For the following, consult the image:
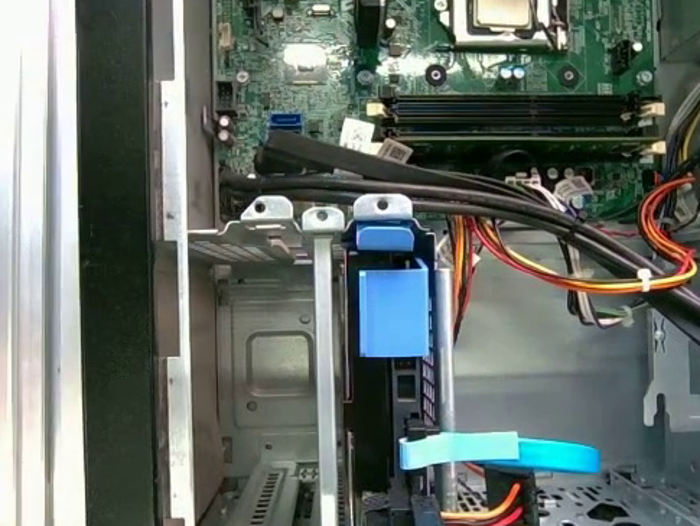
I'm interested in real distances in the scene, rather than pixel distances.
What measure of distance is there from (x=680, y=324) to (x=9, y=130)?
0.358 meters

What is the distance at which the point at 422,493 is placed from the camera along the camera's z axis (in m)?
0.163

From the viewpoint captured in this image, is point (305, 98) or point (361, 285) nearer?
point (361, 285)

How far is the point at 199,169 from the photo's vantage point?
0.280m

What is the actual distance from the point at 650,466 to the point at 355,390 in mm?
243

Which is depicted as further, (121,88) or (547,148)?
(547,148)

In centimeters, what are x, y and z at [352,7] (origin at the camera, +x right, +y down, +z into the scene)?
(0.2, -13.9, 32.0)

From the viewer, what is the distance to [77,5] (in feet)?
0.509

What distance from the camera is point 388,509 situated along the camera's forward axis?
0.503ft

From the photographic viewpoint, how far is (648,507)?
26.6cm

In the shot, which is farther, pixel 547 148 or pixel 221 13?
pixel 221 13

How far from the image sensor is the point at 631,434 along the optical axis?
0.323 meters

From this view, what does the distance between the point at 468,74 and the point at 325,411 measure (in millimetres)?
222

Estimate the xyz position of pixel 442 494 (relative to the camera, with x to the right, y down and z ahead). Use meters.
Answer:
(0.029, 0.073, 0.176)

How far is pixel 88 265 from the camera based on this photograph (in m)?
0.151

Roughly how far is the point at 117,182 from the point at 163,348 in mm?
46

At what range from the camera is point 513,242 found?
0.328 meters

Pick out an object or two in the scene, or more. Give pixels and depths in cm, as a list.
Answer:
- drive cage (250, 374): 31.9 cm
